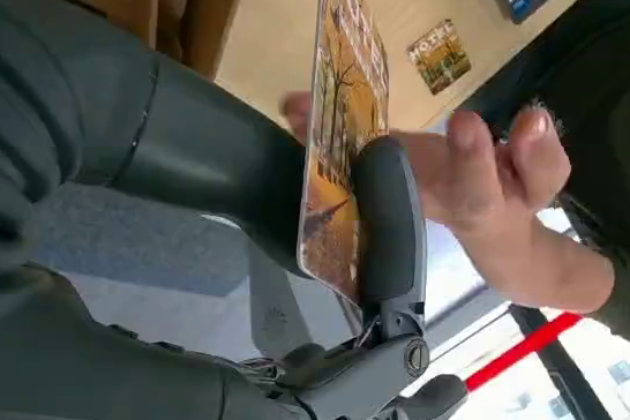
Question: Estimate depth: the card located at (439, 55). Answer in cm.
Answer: 53.5

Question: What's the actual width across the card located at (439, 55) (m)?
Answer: 0.052

